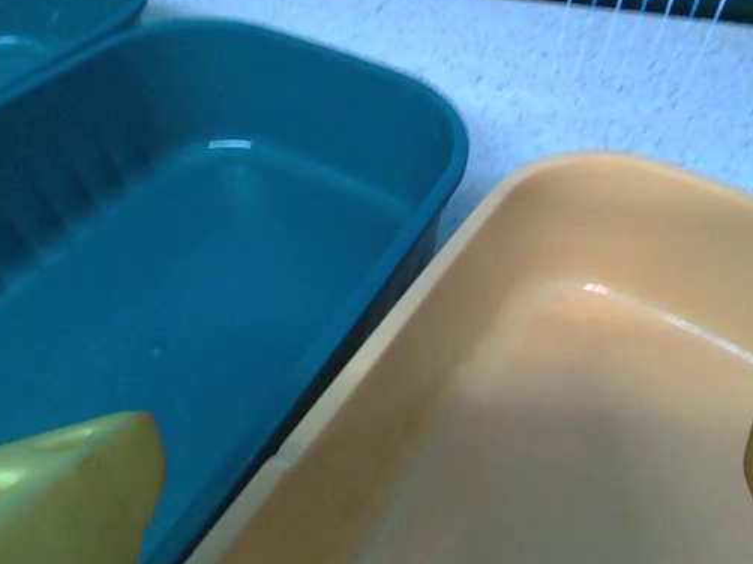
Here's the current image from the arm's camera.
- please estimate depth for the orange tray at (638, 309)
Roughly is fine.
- 23 centimeters.
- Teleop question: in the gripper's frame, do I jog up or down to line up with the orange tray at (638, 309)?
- Down.
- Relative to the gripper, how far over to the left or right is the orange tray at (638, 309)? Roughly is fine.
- Right by 8 centimeters.
